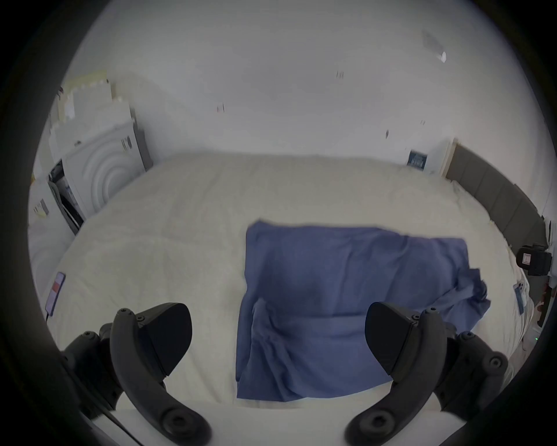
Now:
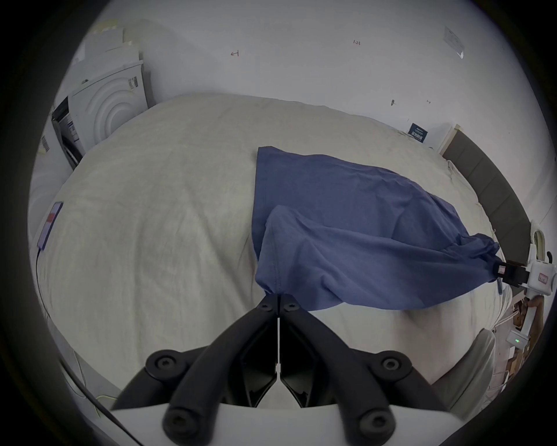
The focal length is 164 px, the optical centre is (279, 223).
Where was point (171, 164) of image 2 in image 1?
[155, 262]
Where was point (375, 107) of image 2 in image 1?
[369, 144]
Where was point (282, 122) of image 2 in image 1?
[269, 192]
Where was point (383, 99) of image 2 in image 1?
[376, 133]
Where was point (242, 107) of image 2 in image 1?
[229, 174]
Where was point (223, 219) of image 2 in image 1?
[204, 337]
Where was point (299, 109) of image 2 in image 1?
[289, 166]
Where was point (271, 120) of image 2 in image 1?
[258, 191]
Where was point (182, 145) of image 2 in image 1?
[166, 235]
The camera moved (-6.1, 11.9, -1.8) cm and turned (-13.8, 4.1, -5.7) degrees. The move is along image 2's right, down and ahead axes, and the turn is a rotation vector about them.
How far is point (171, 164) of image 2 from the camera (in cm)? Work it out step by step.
Match in image 1: (155, 262)
Lens distortion: too large to triangulate
Depth ~ 29.6 cm
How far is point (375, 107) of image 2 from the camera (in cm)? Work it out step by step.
Match in image 1: (369, 144)
Lens distortion: too large to triangulate
Depth ~ 75.3 cm
